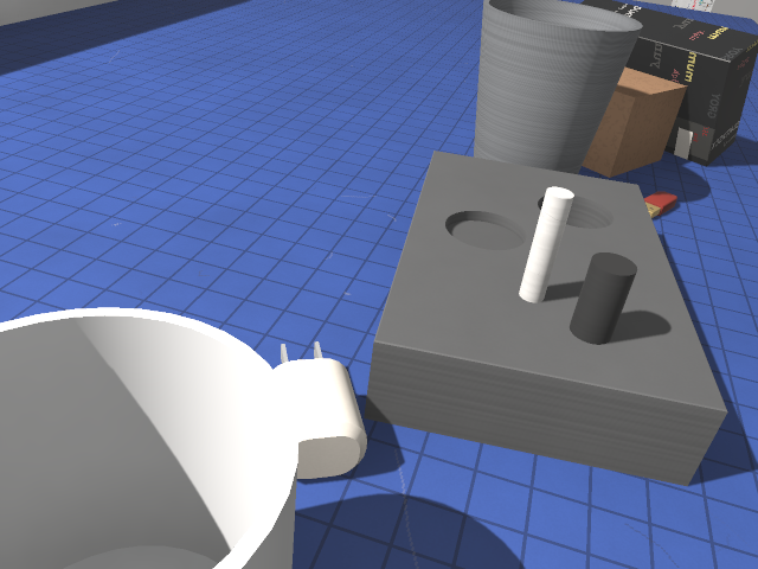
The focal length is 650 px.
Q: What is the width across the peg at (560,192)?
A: 0.4 in
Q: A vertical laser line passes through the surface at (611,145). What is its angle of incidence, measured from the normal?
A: 90 degrees
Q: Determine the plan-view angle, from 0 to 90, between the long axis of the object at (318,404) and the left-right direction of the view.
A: 77 degrees
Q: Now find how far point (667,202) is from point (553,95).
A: 4.7 in
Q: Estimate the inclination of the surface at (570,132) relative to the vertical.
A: 7 degrees
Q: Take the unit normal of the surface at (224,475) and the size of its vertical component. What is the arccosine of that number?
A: 90 degrees
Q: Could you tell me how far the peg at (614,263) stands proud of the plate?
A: 1.1 in
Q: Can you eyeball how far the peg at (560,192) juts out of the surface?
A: 1.7 in
